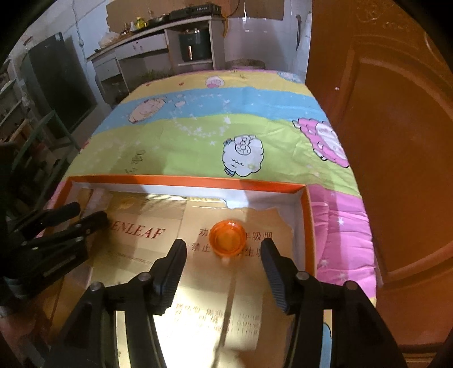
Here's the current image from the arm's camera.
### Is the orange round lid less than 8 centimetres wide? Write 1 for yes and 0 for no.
1

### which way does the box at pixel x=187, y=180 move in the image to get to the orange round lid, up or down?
down

